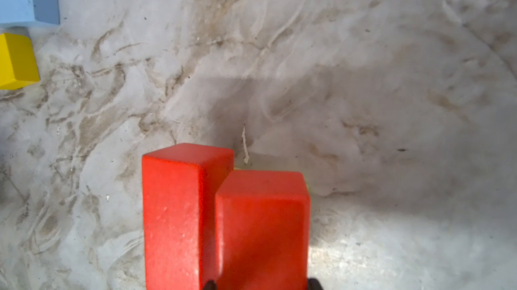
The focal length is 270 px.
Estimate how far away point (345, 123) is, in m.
0.122
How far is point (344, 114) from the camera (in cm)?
12.1
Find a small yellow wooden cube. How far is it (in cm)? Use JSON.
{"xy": [8, 56], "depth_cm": 17.4}
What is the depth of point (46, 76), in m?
0.186
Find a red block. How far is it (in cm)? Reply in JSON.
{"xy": [260, 199], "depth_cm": 8.0}
